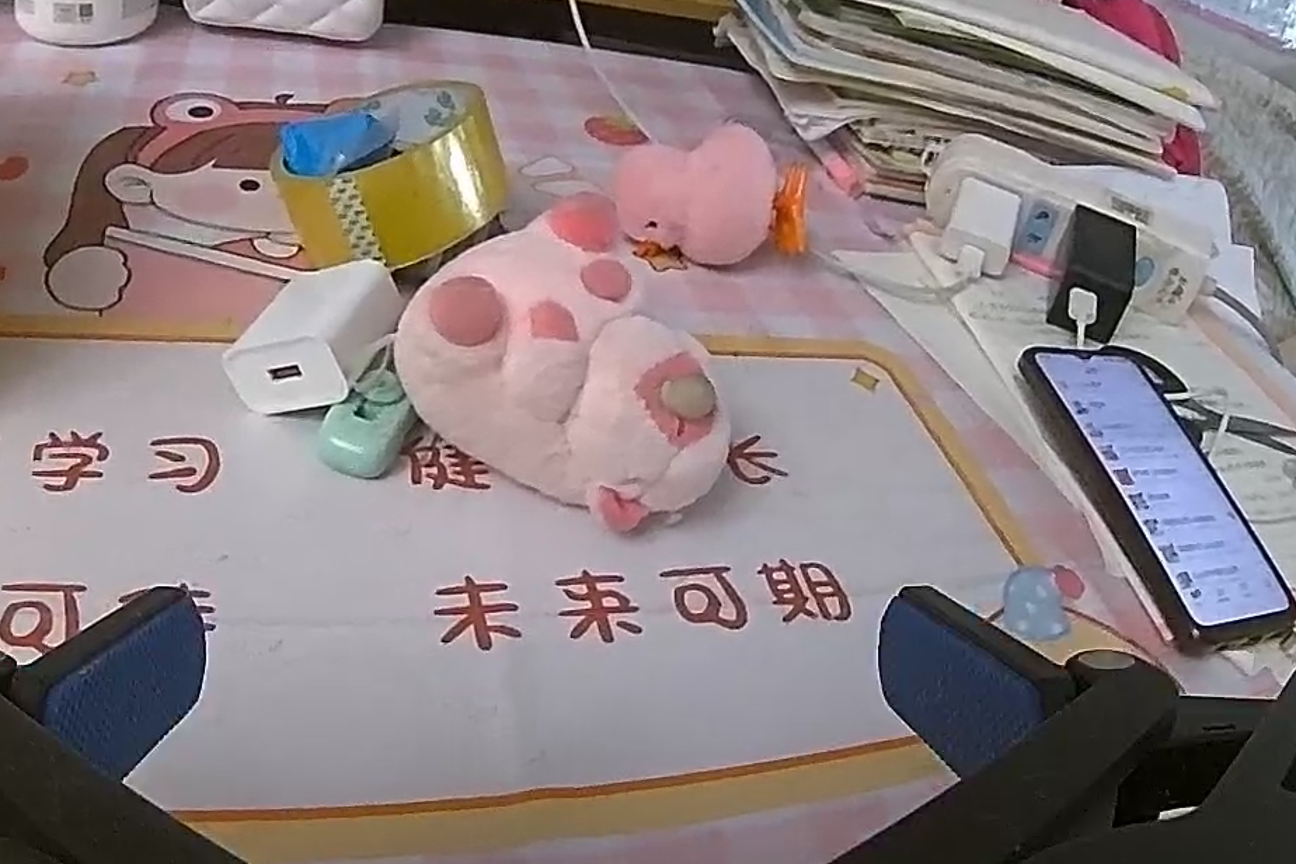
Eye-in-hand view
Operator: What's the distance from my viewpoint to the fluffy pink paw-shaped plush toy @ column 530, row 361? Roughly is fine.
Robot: ~0.31 m
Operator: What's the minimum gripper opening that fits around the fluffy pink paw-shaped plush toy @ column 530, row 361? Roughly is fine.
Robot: ~0.07 m
